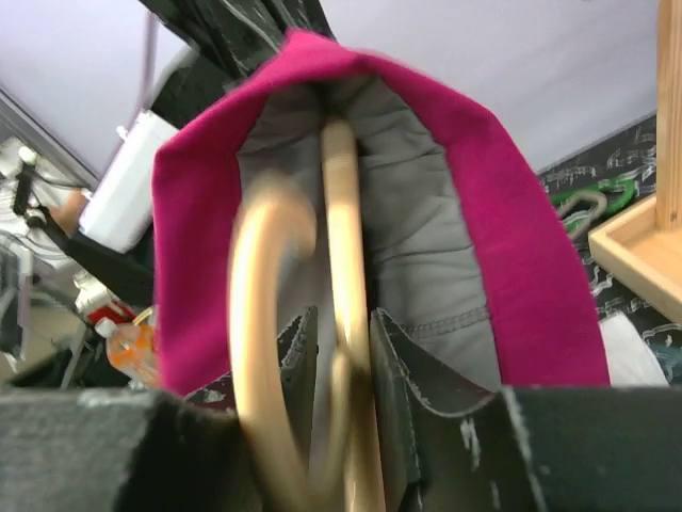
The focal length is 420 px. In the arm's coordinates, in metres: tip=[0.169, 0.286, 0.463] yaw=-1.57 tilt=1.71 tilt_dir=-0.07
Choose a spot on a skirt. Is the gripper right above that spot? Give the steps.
Skirt: pixel (512, 213)
Going straight down, the gripper lands: below the picture
Gap right in the picture ~ 0.068 m
Gap up in the picture ~ 0.027 m
Picture right, in the arm's axes = (cos(yaw), sin(yaw)) = (cos(-1.57), sin(-1.57)) = (0.001, -1.000)
Picture up, in the arm's axes = (-sin(yaw), cos(yaw)) = (1.000, 0.001)
Move = gap right * picture right + gap up * picture up = 0.068 * (0.001, -1.000) + 0.027 * (1.000, 0.001) = (0.027, -0.068) m
New position = tip + move = (0.169, 0.286) + (0.027, -0.068) = (0.196, 0.218) m
Length of the move = sqrt(0.027**2 + (-0.068)**2) = 0.073 m
Lined up (within 0.02 m)? 0.073 >= 0.02, so no
